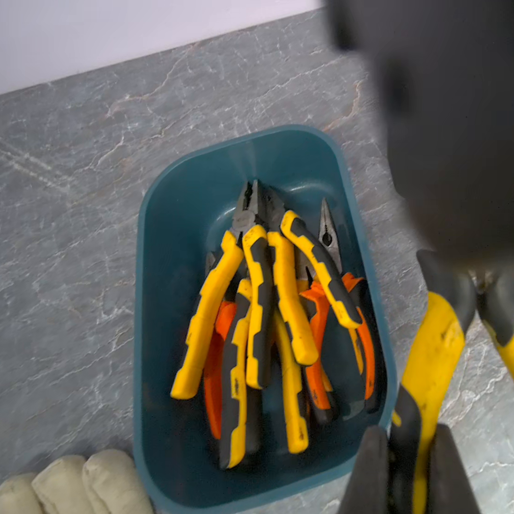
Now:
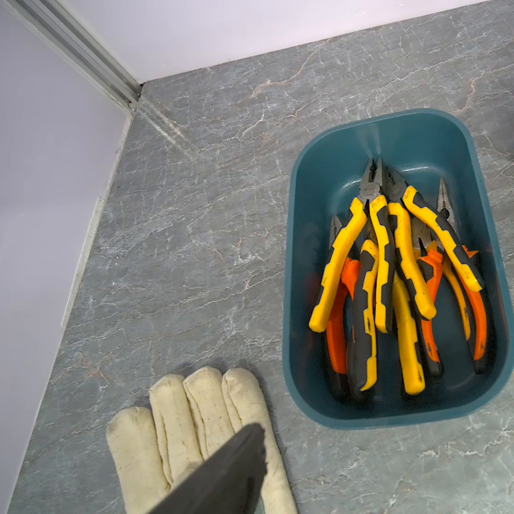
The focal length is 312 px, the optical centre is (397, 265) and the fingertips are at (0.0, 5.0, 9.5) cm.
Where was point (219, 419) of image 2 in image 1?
out of view
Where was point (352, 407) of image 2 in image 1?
[241, 475]
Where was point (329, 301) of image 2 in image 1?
[198, 360]
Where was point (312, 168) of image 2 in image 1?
[170, 203]
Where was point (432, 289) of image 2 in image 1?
[316, 327]
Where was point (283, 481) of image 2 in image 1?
out of view
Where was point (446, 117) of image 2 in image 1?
[316, 134]
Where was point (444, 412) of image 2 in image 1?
[332, 472]
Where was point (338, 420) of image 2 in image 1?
[209, 508]
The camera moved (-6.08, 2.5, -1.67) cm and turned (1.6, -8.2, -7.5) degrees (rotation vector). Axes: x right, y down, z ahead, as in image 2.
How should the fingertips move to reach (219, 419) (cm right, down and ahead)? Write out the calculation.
Same point in image 1: out of view, so can't triangulate
Estimated depth ≈ 26.8 cm
Right of the camera ≈ -15.4 cm
Down from the camera ≈ 12.5 cm
Offset = (right, down, depth) - fingertips = (-15.4, 12.5, 26.8) - (0.0, 5.0, 9.5) = (-15.4, 7.5, 17.3) cm
Would the fingertips close on that exact spot? no
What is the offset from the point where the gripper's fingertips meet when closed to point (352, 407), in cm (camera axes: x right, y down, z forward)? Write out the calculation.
Same point in image 1: (241, 475)
Lens distortion: small
Corrected for the turn = (241, 475) rotated by (-1.6, 8.2, 7.5) degrees = (266, 455)
Disparity in x = 266 - 352 = -86 px
Pixels from centre = 266 - 397 = -131 px
Depth = (focal length * move right - pixels from centre * move ahead) / disparity = (312 * (-6.08) - (-131) * (-1.67)) / (-86) = (-1896.96 - 218.77) / (-86) = -2115.73 / (-86) = 24.6 cm
Right of the camera ≈ -3.6 cm
Down from the camera ≈ 10.6 cm
Offset = (right, down, depth) - fingertips = (-3.6, 10.6, 24.6) - (0.0, 5.0, 9.5) = (-3.6, 5.6, 15.1) cm
Would the fingertips close on that exact spot? no
